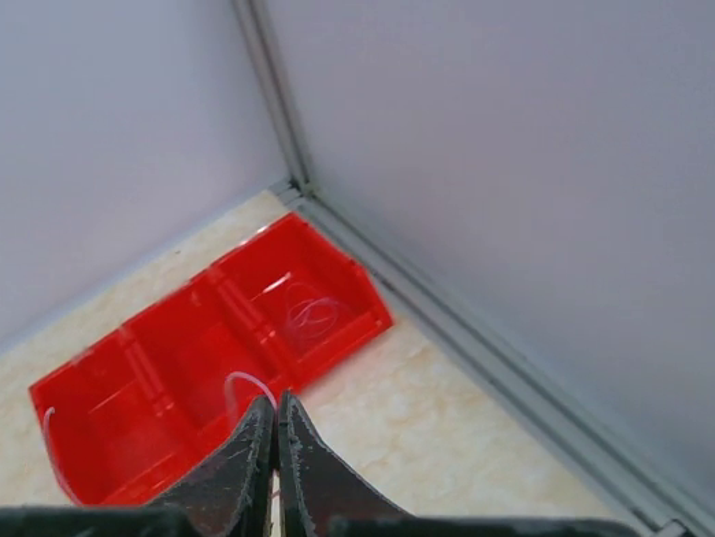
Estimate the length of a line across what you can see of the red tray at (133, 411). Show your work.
Real size ≈ 36.0 cm
Opposite edges: (54, 467), (356, 263)
Apparent size = √((356 − 54)² + (467 − 263)²) = 364 px
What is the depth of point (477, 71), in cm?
38.5
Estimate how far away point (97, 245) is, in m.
0.75
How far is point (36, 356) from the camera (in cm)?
73.4
